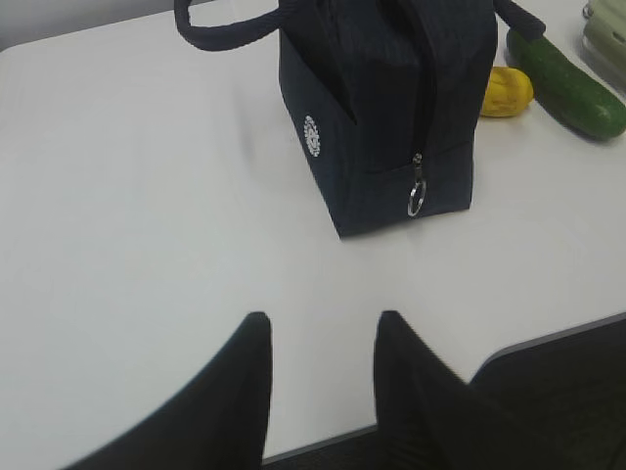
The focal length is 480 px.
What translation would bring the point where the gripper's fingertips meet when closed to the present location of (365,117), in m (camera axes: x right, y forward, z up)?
(0.032, 0.193, 0.097)

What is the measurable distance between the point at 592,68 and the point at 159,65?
49.3 cm

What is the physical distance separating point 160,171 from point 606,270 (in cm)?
40.6

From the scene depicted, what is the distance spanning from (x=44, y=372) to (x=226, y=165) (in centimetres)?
23.5

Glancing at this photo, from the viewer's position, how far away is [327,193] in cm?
41.5

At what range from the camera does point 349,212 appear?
1.248 ft

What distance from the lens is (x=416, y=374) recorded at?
87 mm

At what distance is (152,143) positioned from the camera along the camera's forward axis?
0.513 m

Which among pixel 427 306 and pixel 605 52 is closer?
pixel 427 306

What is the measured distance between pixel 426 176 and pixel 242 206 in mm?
176

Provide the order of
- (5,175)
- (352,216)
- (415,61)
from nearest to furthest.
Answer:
(415,61) → (352,216) → (5,175)

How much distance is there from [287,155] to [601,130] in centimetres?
29.1

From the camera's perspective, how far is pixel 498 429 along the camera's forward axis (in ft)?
0.232

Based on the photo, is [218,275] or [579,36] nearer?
[218,275]

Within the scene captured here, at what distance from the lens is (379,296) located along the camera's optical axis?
38.0 cm

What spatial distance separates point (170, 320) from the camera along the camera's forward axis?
15.17 inches

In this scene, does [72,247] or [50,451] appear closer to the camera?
[50,451]

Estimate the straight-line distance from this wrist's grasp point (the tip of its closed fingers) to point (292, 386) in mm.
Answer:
241

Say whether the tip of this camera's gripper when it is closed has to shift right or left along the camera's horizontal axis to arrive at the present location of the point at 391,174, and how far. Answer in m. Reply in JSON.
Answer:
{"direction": "right", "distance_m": 0.055}

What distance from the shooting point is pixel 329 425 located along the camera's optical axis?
0.326 m

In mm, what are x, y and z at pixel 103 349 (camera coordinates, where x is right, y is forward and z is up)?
(-163, 377, -101)

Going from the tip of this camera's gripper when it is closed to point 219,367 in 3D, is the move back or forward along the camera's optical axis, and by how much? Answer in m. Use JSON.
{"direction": "back", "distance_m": 0.031}

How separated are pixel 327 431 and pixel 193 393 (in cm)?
26.9

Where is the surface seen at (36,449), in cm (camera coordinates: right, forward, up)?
(-19.2, 33.6, -16.0)

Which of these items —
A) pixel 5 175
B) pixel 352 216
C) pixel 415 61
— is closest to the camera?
pixel 415 61

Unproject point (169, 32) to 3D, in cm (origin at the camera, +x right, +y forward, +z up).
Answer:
(-18.9, 63.9, 24.5)

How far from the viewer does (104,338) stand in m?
0.382
